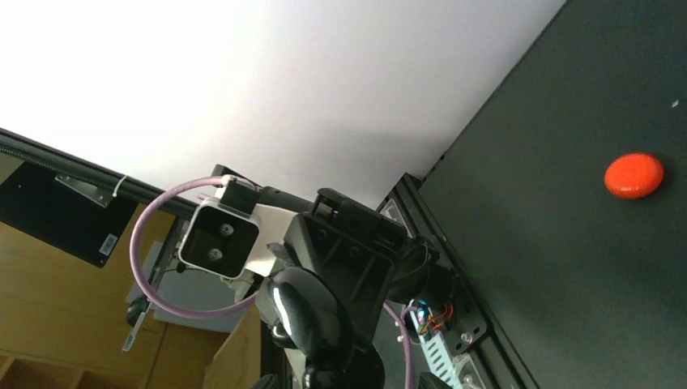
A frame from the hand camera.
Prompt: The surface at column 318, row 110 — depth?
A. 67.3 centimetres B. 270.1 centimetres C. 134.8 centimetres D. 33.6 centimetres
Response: A

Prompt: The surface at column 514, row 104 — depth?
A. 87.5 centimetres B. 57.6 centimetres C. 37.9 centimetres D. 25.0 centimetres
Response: B

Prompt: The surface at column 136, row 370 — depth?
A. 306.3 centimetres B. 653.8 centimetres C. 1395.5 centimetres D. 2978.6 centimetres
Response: A

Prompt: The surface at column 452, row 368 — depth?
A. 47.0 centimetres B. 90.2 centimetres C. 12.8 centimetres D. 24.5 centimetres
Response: A

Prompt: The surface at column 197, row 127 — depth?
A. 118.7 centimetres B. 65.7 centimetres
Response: B

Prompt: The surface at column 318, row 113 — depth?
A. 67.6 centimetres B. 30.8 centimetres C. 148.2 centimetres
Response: A

